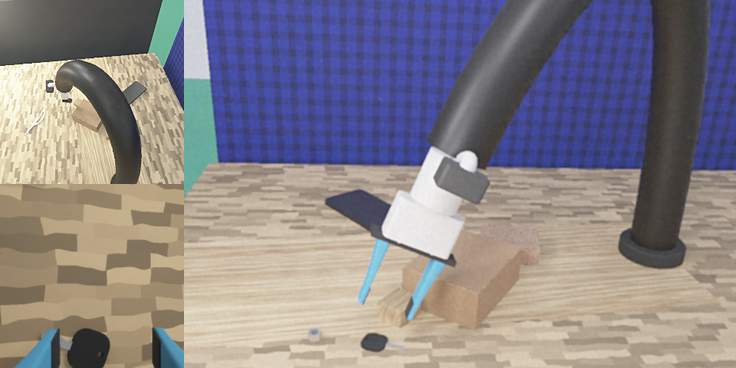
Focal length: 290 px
### how far is the point at 85,187 from the key at pixel 86,350 in real life
Use centimeters. Use a full sentence.
The Euclidean distance from the key at pixel 86,350 to the point at 85,187 measures 10.9 centimeters.

### Camera-to-point at 26,308 range, in centimeters? Use a full sentence.
The point at 26,308 appears at a camera distance of 18.5 centimeters.

### What's the depth of the key at pixel 86,350 in this frame, in centimeters? Use a full sentence.
The distance from the camera to the key at pixel 86,350 comes out to 19.5 centimeters.

### So how far away from us is the point at 131,278 in this picture, in centimeters? Use a full sentence.
From the look of it, the point at 131,278 is 21.0 centimeters from the camera.

### The point at 31,224 is how far from the camera, in centimeters? Use a full sentence.
The image puts the point at 31,224 at a depth of 18.7 centimeters.

### Now find how far the point at 26,308 is from the point at 0,362. Use centimeters. Use a full sentence.
Measured in 3D, the distance from the point at 0,362 to the point at 26,308 is 3.3 centimeters.

### From this vantage point, how far off is the point at 85,187, in centimeters? Use a full sentence.
From the look of it, the point at 85,187 is 19.9 centimeters from the camera.

### What's the camera depth reading for the point at 0,362, in centimeters? Use a full sentence.
From the viewpoint of this photo, the point at 0,362 is 18.0 centimeters away.

